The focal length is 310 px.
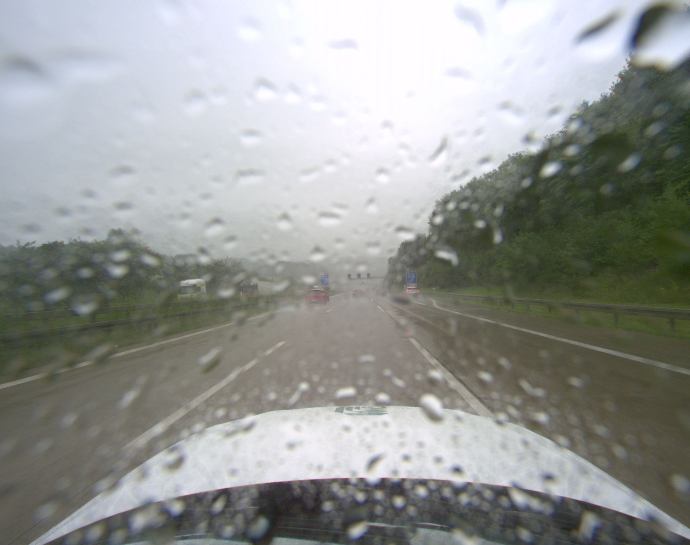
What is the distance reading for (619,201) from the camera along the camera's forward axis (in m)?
28.0

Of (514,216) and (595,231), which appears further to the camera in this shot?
(514,216)

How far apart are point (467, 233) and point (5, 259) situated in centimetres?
6005

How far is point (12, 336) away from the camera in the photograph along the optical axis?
6843 mm

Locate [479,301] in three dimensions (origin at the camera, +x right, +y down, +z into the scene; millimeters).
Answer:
(11485, 2465, 26144)

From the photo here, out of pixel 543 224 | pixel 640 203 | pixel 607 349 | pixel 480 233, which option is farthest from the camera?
pixel 480 233

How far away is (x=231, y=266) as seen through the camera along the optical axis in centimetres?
7765

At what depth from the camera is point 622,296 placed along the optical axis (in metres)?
16.7

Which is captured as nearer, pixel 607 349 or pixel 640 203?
pixel 607 349

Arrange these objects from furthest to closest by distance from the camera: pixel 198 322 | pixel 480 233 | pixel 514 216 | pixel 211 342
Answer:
pixel 480 233
pixel 514 216
pixel 198 322
pixel 211 342

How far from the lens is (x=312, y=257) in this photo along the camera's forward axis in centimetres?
7777

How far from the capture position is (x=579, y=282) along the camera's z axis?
65.6ft

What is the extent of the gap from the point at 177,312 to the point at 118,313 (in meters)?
2.77

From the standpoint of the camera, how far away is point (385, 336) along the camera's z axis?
9603 millimetres

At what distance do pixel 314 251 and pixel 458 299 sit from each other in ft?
167

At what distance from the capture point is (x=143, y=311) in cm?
1157

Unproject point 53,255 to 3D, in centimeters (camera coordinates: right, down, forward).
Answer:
(-3007, -163, 3378)

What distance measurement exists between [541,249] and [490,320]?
15.1 m

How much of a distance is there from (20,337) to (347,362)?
23.9 feet

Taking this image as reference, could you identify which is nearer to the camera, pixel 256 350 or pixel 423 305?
pixel 256 350

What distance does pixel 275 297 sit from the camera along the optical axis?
29589 mm

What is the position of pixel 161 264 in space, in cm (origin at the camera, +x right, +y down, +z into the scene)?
(-2924, -110, 5161)

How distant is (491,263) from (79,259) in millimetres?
46257
